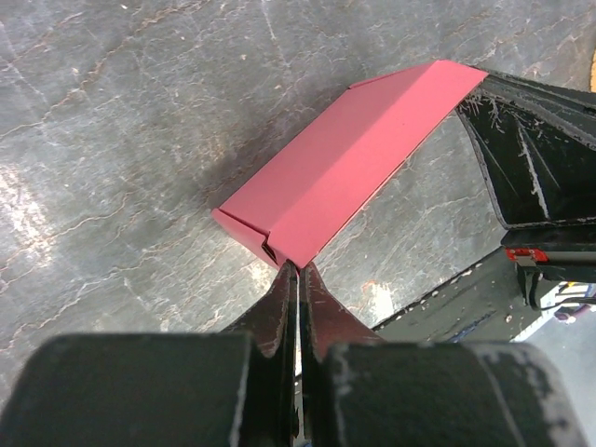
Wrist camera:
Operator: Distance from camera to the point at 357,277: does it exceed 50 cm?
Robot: no
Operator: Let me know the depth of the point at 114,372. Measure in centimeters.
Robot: 3.2 cm
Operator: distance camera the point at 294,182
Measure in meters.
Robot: 0.172 m
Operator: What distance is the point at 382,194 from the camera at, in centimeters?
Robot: 27.7 cm
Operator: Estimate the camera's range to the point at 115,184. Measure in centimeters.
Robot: 19.1 cm
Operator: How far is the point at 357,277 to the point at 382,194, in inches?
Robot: 2.6 in
